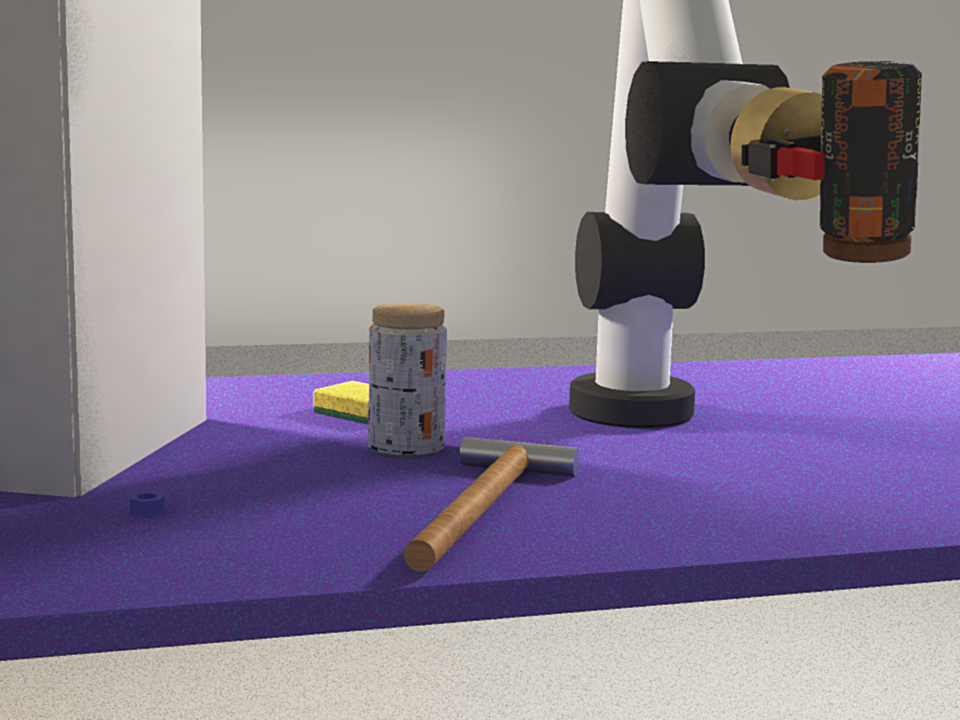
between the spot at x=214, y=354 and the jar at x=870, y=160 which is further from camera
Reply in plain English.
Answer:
The spot at x=214, y=354 is the farther one.
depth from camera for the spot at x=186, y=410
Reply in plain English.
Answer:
I'd say 1.41m.
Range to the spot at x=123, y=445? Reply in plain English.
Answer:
I'd estimate 1.26m.
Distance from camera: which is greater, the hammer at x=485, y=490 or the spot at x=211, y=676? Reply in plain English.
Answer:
It would be the spot at x=211, y=676.
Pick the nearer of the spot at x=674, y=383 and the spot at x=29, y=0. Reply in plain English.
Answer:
The spot at x=29, y=0 is closer.
